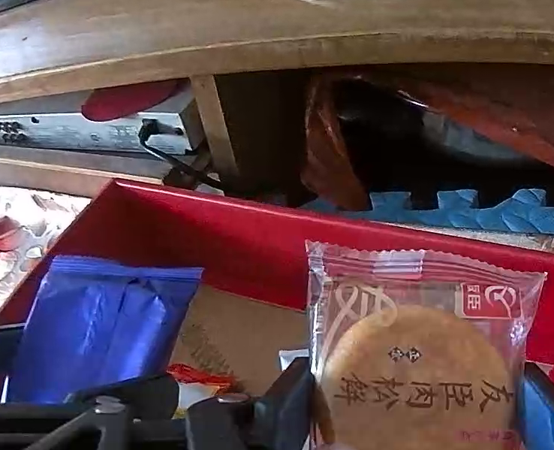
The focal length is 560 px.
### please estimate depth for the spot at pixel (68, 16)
Somewhere near 430 millimetres.

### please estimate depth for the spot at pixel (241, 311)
Somewhere near 321 millimetres.

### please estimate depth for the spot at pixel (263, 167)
Somewhere near 405 millimetres.

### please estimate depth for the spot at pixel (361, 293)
Somewhere near 141 millimetres.

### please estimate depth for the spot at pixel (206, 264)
Somewhere near 331 millimetres.

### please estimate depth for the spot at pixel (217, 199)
Somewhere near 292 millimetres.

